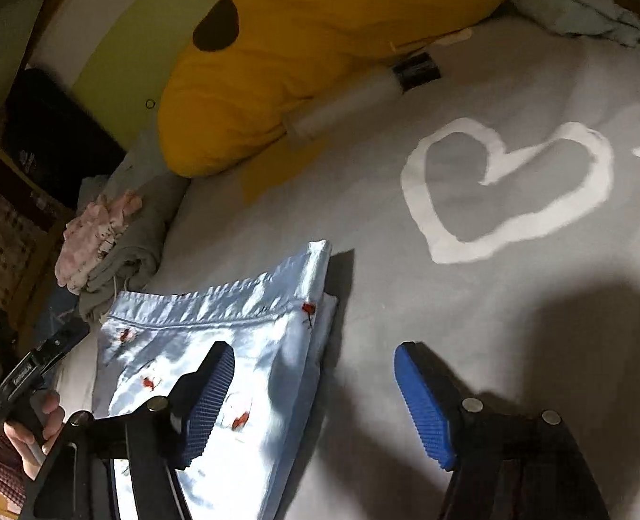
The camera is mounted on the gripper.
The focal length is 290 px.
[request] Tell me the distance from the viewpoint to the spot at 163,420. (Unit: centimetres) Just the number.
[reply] 6.4
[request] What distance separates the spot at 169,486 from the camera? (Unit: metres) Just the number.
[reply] 0.042
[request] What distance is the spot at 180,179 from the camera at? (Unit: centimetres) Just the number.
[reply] 49.2
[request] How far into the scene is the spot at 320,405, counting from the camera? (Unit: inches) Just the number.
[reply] 4.9
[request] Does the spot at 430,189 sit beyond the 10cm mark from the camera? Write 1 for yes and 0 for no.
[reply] 1
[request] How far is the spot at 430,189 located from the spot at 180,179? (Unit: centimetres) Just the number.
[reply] 48.1
